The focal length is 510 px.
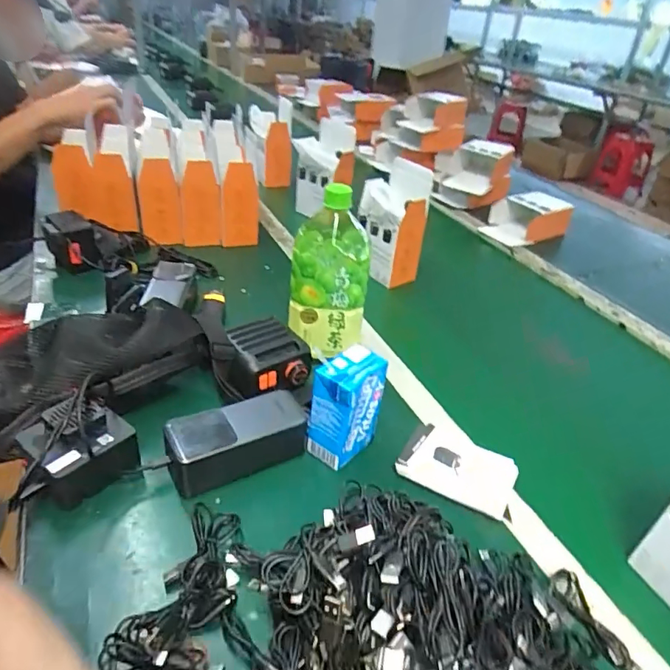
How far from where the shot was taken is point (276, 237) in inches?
37.64

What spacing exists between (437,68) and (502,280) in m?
1.620

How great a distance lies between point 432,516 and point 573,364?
58.4 centimetres

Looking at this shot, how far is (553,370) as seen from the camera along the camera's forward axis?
0.891 metres

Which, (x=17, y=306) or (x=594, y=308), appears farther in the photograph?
(x=17, y=306)

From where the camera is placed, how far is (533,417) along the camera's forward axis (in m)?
0.895

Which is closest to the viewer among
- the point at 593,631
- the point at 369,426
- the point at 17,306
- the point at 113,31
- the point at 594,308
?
the point at 593,631

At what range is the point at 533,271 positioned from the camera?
928mm

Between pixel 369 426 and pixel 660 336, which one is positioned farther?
pixel 660 336

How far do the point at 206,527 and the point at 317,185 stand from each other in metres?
0.729

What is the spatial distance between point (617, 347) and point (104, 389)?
29.58 inches

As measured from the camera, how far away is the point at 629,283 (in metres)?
0.898

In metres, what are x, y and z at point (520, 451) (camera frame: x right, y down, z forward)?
(0.331, 0.209, 0.903)

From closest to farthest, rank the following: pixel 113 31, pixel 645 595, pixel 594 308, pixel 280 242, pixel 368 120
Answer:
pixel 645 595, pixel 594 308, pixel 280 242, pixel 368 120, pixel 113 31

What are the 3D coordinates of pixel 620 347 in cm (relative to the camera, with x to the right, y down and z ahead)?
(45.7, 1.9, 80.8)

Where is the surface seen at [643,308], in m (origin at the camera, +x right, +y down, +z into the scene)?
(0.519, -0.044, 0.849)

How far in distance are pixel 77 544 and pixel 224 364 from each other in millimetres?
217

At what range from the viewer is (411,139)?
48.33 inches

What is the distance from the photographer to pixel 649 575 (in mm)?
440

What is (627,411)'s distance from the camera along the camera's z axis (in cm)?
78.6

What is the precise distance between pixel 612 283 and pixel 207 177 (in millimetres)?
722

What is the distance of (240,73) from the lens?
195.7 centimetres

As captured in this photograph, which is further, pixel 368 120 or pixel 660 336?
pixel 368 120
